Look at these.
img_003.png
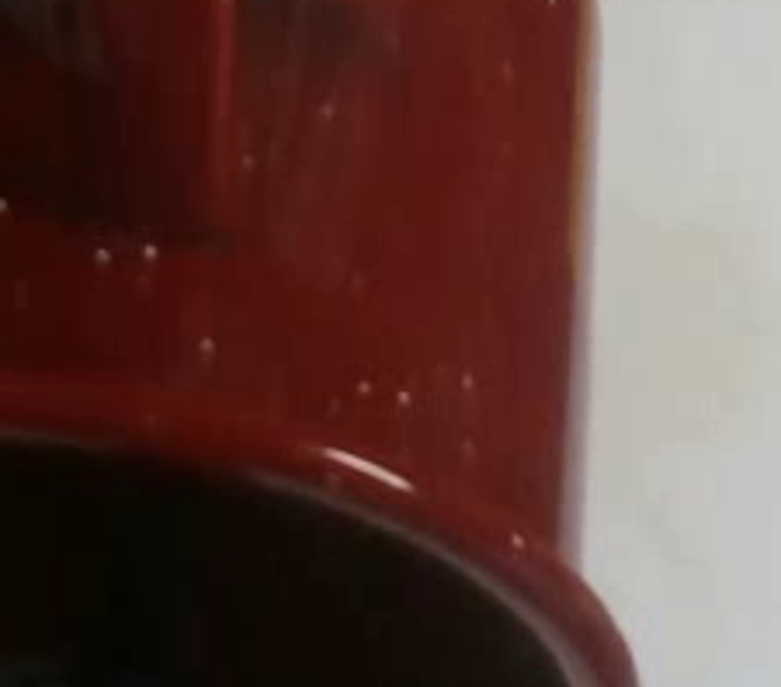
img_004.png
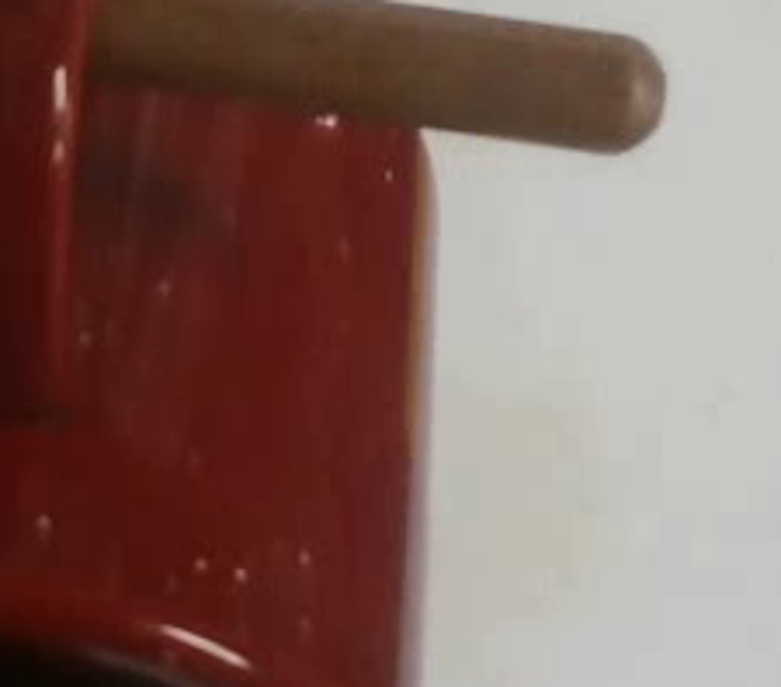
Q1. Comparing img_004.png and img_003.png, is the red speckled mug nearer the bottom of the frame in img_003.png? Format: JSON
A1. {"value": "no"}

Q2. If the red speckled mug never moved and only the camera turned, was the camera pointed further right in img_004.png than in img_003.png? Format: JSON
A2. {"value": "yes"}

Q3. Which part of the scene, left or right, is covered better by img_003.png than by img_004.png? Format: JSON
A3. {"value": "left"}

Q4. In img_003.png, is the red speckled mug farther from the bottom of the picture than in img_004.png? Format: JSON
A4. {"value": "yes"}

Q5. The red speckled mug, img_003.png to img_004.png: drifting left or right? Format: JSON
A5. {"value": "left"}

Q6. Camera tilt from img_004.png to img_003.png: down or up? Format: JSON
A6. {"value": "down"}

